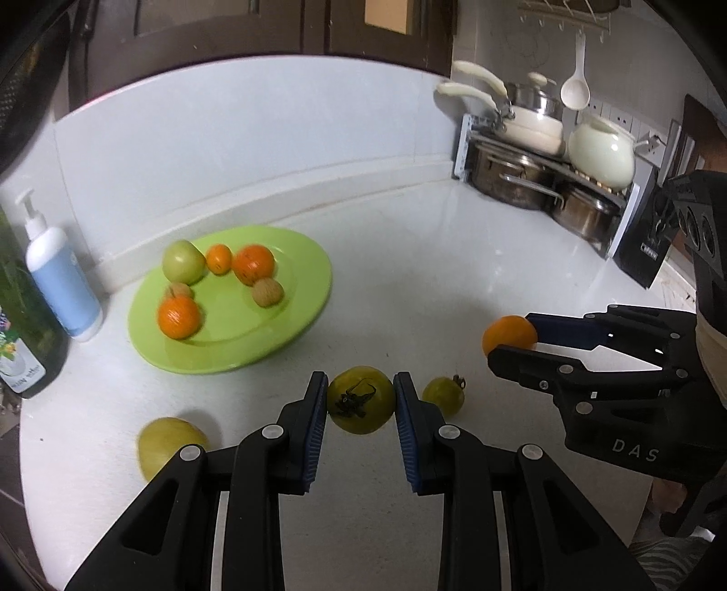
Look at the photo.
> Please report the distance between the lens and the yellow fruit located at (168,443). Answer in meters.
approx. 0.114 meters
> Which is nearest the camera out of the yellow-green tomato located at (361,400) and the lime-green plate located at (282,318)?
the yellow-green tomato
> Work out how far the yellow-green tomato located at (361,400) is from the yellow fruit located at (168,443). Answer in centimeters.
approx. 11.4 centimeters
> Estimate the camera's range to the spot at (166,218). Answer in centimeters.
approx. 28.7 centimeters
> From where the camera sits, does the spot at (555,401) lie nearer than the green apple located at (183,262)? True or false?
true
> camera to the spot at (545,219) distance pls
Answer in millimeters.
approx. 482 millimeters
